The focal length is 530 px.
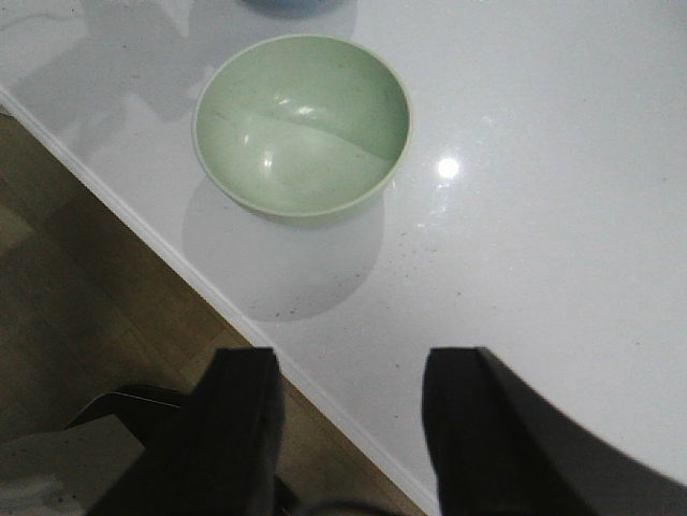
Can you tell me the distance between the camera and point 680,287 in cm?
34.7

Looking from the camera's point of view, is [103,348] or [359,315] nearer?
[359,315]

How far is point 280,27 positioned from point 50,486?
1.891 feet

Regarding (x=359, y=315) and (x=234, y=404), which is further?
(x=359, y=315)

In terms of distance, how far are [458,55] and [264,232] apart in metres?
0.214

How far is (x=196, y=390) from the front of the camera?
0.095 metres

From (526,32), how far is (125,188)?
337 millimetres

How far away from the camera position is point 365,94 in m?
0.353

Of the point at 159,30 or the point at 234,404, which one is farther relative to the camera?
the point at 159,30

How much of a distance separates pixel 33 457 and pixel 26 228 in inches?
27.80

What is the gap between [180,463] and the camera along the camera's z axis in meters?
0.078

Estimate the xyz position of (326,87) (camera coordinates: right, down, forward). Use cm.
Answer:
(-0.9, -10.8, 36.4)

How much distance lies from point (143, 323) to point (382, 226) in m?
0.885

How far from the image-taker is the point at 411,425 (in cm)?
31.3

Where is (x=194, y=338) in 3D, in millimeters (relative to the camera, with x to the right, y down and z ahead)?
(-300, 191, 1097)

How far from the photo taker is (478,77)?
1.365 feet

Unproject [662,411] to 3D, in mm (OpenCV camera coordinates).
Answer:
(192, 98, 316)

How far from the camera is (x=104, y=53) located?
42.4 centimetres

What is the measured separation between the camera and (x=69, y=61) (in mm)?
420

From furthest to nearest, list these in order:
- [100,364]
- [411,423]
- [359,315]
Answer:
[100,364] → [359,315] → [411,423]

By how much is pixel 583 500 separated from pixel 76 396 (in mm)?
1160

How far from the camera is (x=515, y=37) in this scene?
17.05 inches

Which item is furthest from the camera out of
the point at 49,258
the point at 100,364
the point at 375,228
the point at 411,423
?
the point at 49,258
